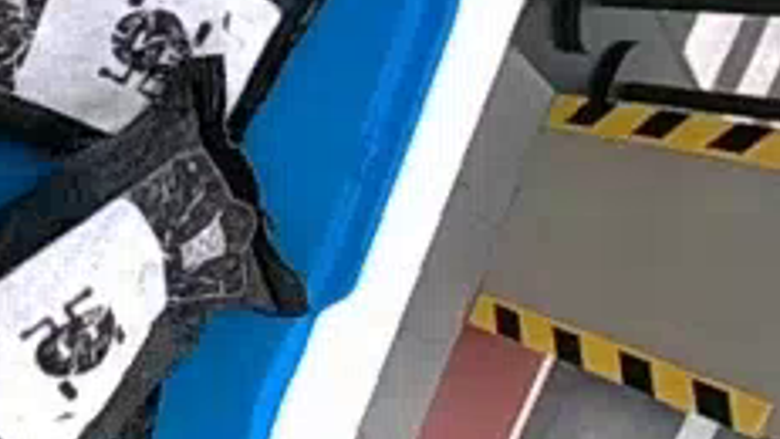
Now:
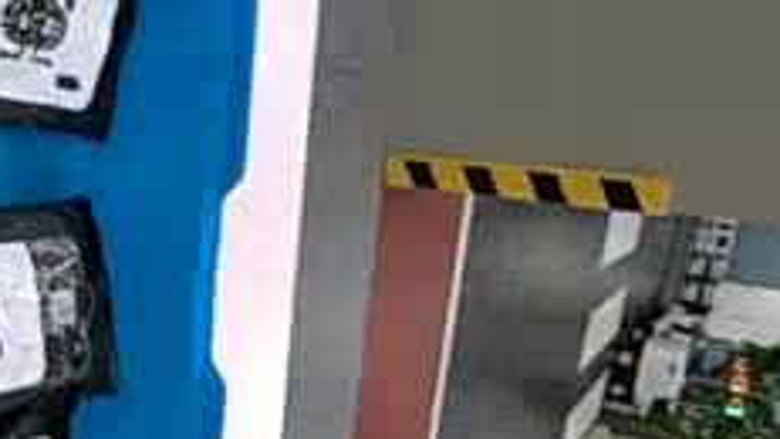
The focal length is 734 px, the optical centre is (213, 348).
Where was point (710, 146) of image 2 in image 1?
out of view
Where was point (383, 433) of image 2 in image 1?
out of view
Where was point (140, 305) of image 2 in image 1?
[185, 405]
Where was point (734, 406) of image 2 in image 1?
out of view
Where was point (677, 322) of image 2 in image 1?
out of view
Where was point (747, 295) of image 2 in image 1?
out of view
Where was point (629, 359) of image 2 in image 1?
out of view
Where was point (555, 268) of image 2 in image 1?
out of view
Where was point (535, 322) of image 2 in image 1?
out of view
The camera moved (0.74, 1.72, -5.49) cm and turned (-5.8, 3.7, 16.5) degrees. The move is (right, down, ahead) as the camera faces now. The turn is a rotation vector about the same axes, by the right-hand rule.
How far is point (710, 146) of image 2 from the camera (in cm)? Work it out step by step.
Same point in image 1: out of view, so can't triangulate
Estimated depth ≈ 179.3 cm
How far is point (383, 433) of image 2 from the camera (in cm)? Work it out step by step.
Same point in image 1: out of view, so can't triangulate
Estimated depth ≈ 292.9 cm
